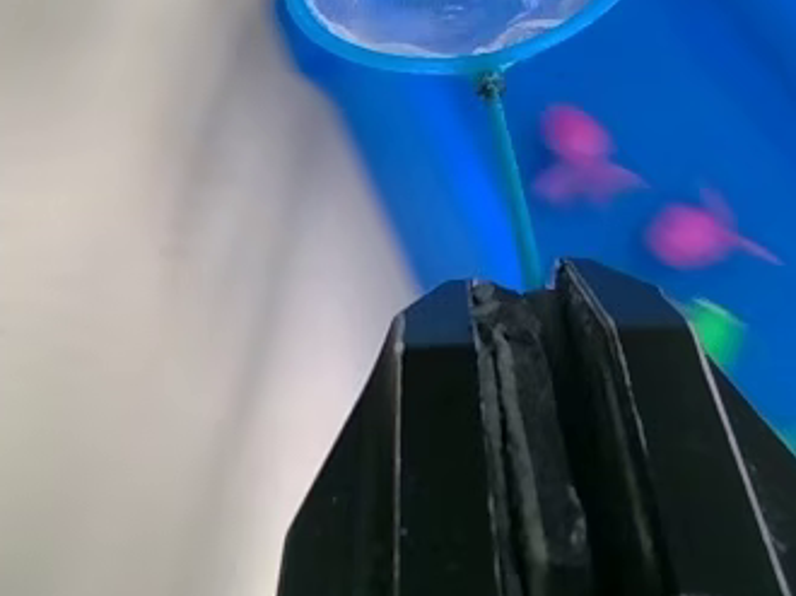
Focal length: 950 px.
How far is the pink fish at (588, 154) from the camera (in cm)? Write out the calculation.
Actual size: about 2.7 cm
Edge pixels: (588, 117), (588, 199)
Size in the image = 199 - 117 = 82 px
Distance = focal length * actual size / size in the image = 950 * 2.7 / 82 = 31.3 cm
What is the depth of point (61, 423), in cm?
24.9
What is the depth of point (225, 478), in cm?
24.8
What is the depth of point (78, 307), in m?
0.265
